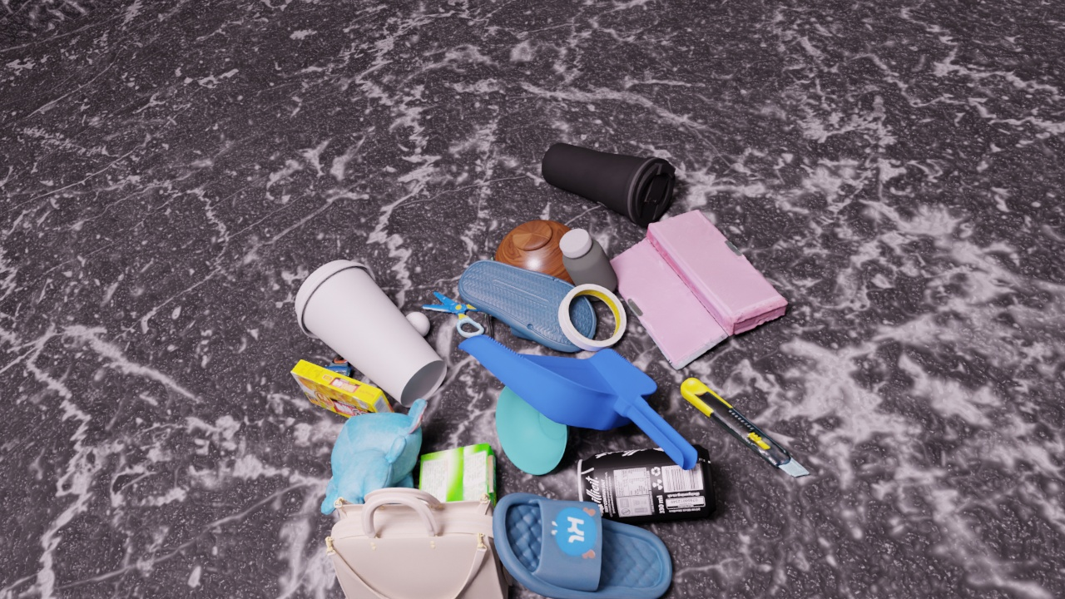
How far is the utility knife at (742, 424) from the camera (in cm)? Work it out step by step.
Edges: (682, 382), (802, 475)
Real size across the view ≈ 18.4 cm
Size in the image = √((802 − 682)² + (475 − 382)²) = 152 px
Focal length ≈ 760 px
Depth = focal length × real size ÷ size in the image = 760 × 18.4 ÷ 152 = 92.0 cm
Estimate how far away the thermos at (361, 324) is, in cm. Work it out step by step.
Edges: (318, 268), (426, 399)
Real size across the view ≈ 24.0 cm
Size in the image = √((426 − 318)² + (399 − 268)²) = 170 px
Depth = focal length × real size ÷ size in the image = 760 × 24.0 ÷ 170 = 107.3 cm
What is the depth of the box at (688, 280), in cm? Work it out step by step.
Edges: (650, 223), (732, 336)
Real size across the view ≈ 19.5 cm
Size in the image = √((732 − 650)² + (336 − 223)²) = 140 px
Depth = focal length × real size ÷ size in the image = 760 × 19.5 ÷ 140 = 105.9 cm
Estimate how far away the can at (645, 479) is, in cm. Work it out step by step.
Edges: (578, 491), (711, 480)
Real size across the view ≈ 15.2 cm
Size in the image = √((711 − 578)² + (491 − 480)²) = 133 px
Depth = focal length × real size ÷ size in the image = 760 × 15.2 ÷ 133 = 86.9 cm
